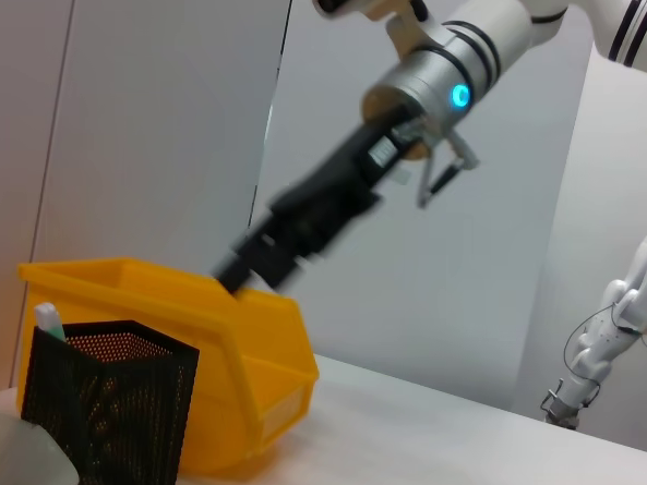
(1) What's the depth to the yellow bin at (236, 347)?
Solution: 470 millimeters
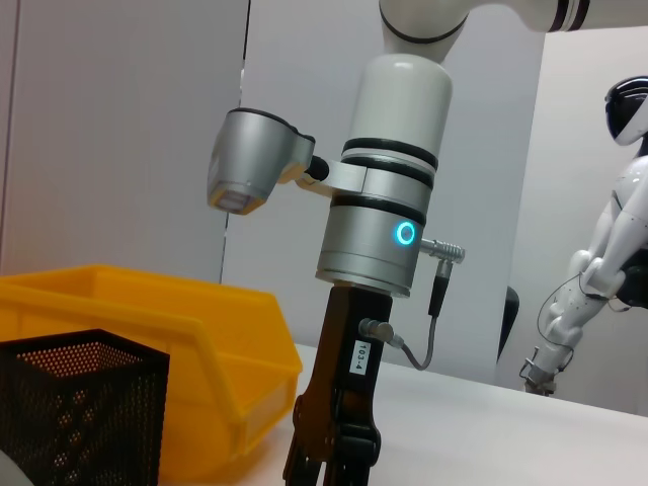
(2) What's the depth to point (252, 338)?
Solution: 547 millimeters
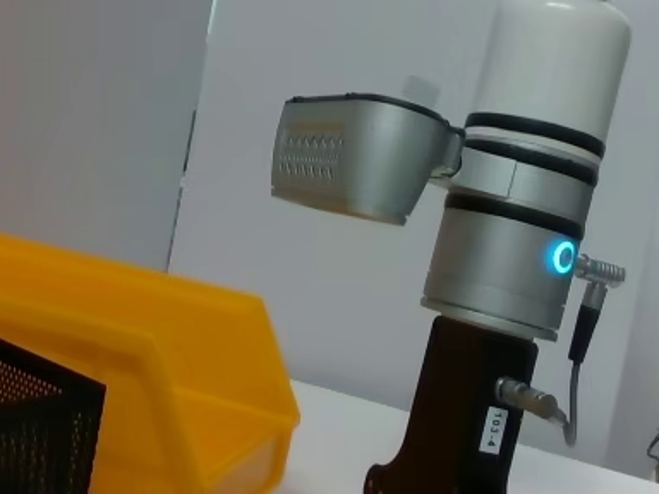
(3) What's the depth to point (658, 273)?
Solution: 2559 millimeters
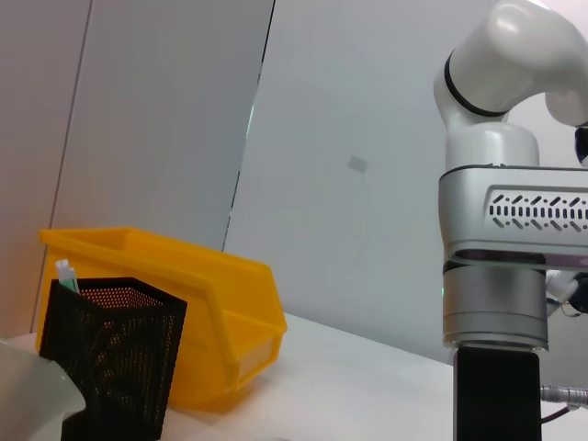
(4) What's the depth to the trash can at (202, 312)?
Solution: 482 millimeters
